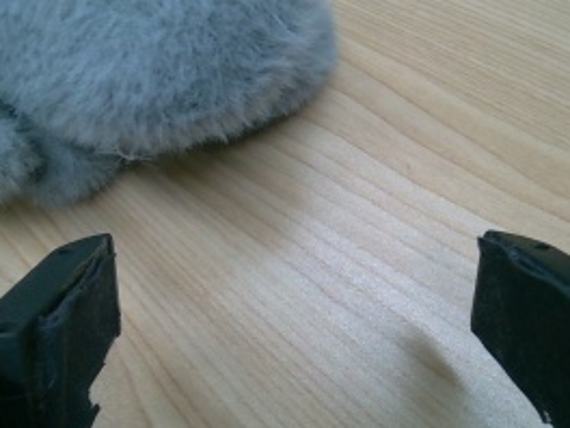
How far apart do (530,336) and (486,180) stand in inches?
2.83

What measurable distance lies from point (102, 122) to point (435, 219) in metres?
0.093

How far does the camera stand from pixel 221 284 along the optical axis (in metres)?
0.122

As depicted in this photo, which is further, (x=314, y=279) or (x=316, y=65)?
(x=316, y=65)

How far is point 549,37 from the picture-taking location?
0.179m

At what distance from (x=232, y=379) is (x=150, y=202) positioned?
0.186 ft

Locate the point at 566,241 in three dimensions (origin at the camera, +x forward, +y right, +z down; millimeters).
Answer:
(133, 77, 8)

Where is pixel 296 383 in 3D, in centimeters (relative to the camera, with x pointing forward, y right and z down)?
(11.0, 0.3, 4.0)

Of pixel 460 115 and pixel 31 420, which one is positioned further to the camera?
pixel 460 115

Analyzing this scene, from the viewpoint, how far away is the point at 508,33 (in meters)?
0.179

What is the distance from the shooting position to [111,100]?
11.2cm

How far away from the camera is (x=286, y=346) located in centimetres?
11.4

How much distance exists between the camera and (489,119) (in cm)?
15.6

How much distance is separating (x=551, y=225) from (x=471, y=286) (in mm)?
32

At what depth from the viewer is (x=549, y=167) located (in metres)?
0.146

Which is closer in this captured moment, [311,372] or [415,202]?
[311,372]

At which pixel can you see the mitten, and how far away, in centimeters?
[68,63], 11.0 centimeters

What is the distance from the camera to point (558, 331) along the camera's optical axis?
7.4 centimetres
